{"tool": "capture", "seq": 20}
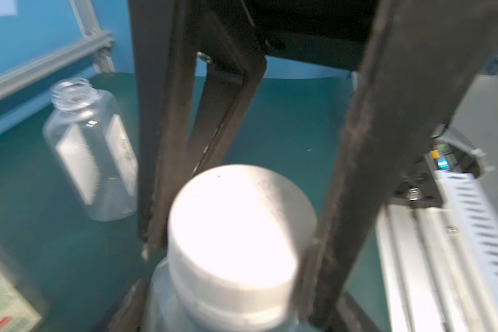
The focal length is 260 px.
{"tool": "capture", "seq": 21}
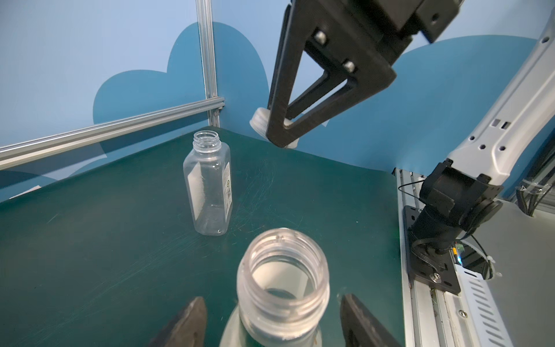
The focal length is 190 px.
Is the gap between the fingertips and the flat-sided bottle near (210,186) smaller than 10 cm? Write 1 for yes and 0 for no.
0
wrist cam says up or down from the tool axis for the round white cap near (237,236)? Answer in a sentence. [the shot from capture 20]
In my own camera frame, to point at the round white cap near (237,236) I have to go up.
